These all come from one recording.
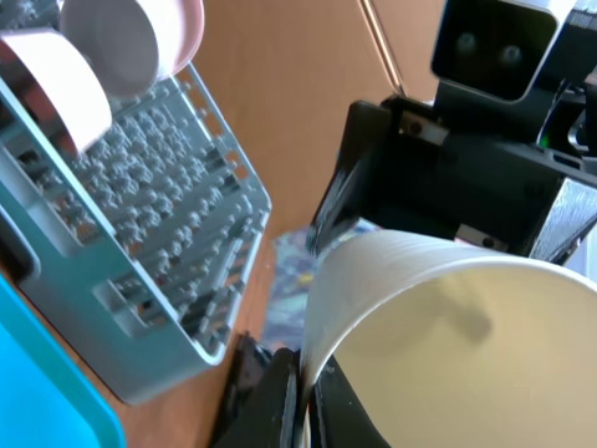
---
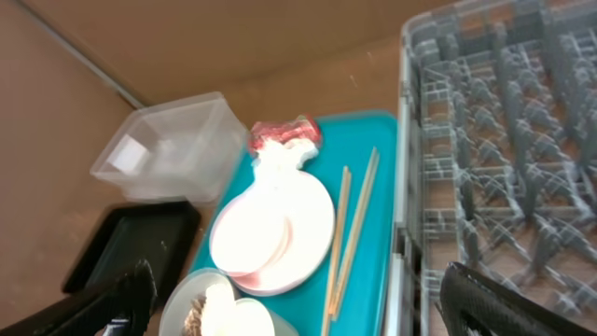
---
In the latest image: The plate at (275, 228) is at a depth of 43.9 cm.
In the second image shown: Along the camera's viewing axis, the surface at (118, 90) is 101.3 cm out.
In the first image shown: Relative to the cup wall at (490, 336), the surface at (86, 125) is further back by 25.9 cm.
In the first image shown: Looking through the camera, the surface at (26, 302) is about 35.7 cm away.
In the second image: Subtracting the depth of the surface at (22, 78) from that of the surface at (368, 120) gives -32.2 cm.
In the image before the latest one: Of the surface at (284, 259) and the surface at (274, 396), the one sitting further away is the surface at (284, 259).
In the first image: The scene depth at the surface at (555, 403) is 10.0 cm.
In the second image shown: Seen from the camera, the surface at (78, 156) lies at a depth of 91.9 cm.
